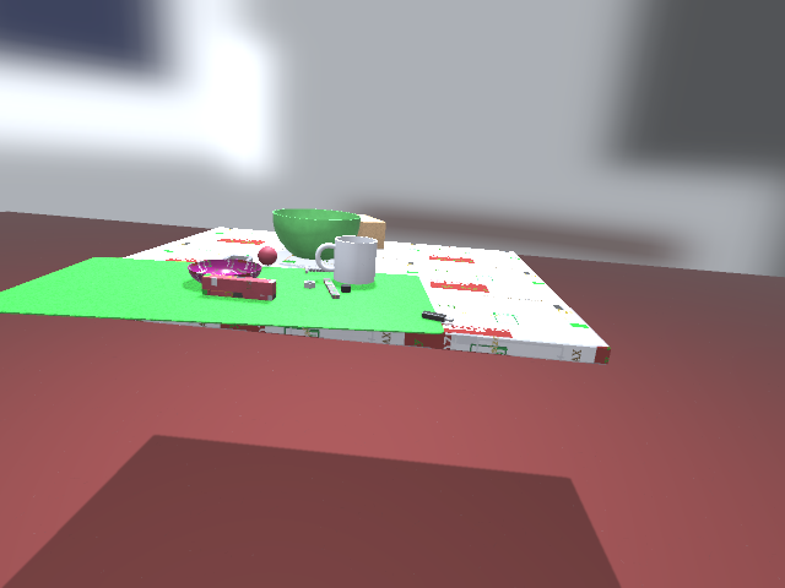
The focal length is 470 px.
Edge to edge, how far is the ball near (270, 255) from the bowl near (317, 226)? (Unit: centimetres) 6.0 centimeters
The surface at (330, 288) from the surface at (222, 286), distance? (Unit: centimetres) 17.8 centimeters
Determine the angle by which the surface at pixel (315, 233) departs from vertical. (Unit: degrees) 11°
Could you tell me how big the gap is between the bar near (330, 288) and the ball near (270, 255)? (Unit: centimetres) 14.3 centimeters
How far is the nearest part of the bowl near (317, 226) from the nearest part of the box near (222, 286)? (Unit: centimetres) 27.4 centimeters
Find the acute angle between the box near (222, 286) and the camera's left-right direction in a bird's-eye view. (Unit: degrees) 4°
